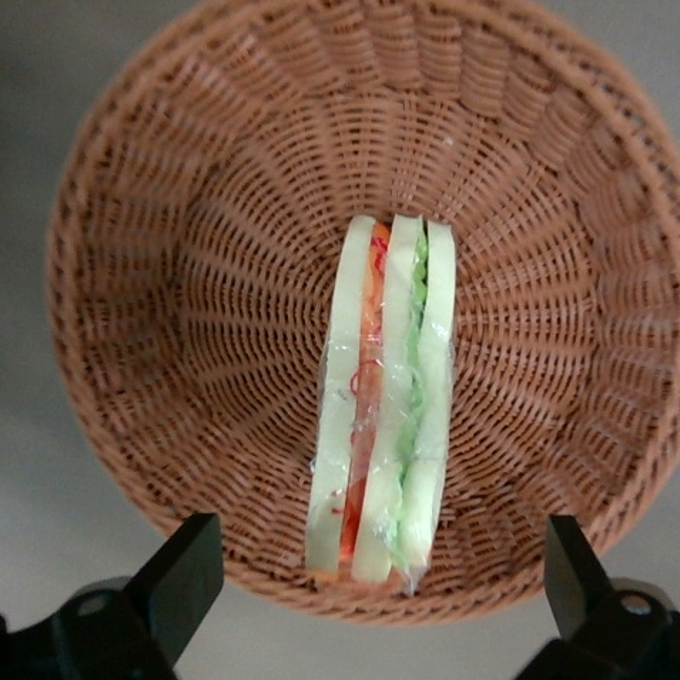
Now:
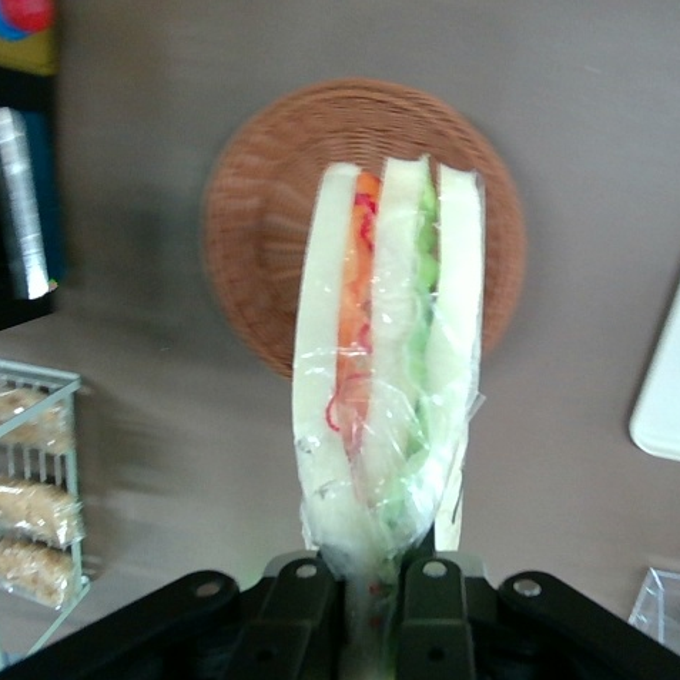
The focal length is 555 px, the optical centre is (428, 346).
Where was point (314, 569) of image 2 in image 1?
on the gripper
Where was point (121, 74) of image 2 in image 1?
out of view
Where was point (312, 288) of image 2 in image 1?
moved
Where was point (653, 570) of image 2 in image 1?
out of view
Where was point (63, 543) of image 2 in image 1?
out of view
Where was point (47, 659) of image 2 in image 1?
on the gripper
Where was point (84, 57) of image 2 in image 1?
out of view
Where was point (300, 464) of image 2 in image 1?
moved
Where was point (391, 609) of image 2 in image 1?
on the gripper
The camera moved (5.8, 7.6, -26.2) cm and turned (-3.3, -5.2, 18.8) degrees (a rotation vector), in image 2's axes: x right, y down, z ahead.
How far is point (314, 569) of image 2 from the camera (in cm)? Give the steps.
Same point in image 1: it moves with the camera, so can't triangulate
Depth ≈ 11.5 cm
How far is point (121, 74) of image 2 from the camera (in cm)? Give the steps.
Same point in image 1: out of view, so can't triangulate
Depth ≈ 51.8 cm
